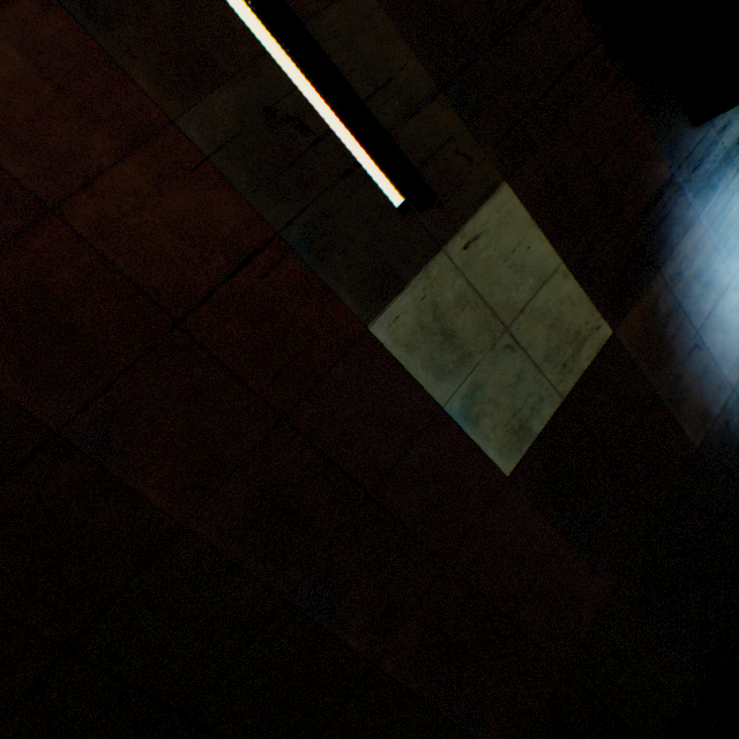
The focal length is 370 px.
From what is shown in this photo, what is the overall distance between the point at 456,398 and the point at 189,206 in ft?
12.9

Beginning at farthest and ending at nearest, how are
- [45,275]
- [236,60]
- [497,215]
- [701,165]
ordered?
[701,165] > [497,215] > [236,60] > [45,275]

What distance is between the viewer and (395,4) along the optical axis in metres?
4.68

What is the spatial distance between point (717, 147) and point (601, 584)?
8169 mm

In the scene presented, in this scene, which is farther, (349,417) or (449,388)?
(449,388)

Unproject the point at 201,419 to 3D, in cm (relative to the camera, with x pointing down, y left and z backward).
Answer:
(54, 182, -400)

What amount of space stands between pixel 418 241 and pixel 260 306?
2.21 m

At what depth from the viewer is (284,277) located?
427 centimetres

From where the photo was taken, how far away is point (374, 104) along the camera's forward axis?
461 centimetres

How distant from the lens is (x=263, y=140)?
164 inches

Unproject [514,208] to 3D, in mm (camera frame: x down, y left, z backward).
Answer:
(-2331, -2097, -5348)

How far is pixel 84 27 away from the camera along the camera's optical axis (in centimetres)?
360

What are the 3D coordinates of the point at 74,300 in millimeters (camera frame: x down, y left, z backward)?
(-670, 2877, -3604)

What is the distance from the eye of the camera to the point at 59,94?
3.54 m

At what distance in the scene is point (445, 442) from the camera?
16.5ft

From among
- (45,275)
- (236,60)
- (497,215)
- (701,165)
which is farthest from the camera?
(701,165)

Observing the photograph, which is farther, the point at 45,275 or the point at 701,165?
the point at 701,165

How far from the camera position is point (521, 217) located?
5391 millimetres

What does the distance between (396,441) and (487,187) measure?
3.75 metres

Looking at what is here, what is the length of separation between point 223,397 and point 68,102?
3.20m

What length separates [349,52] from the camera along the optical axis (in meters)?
4.49

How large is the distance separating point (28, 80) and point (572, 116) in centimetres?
680
